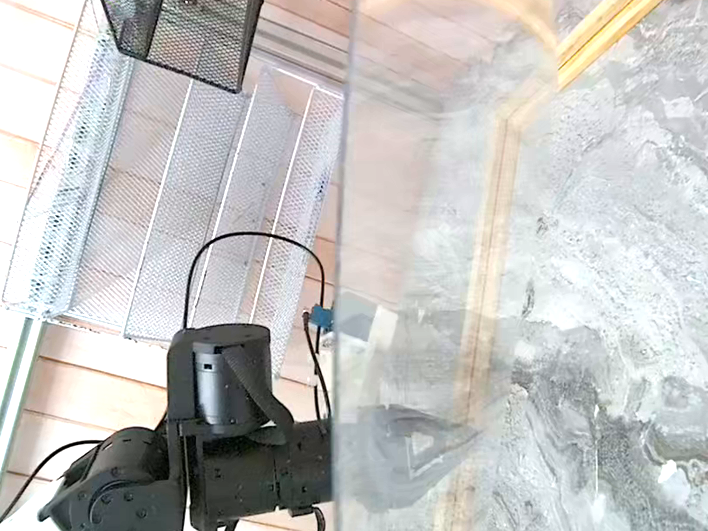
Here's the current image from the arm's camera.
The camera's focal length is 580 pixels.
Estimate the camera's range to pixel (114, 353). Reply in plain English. 744 millimeters.
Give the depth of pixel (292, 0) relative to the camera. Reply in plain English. Around 726 millimeters.
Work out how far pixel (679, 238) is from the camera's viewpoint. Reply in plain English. 323 millimeters.
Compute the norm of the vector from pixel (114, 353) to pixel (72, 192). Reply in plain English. approx 203 millimeters
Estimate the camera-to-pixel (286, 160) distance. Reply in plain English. I'd say 681 millimeters.
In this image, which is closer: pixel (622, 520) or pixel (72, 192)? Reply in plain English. pixel (622, 520)
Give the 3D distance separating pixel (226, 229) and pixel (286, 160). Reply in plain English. Best guess: 103 millimeters.
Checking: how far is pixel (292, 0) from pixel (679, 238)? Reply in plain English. Around 554 millimeters.
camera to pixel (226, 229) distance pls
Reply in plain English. 661 millimeters or so.
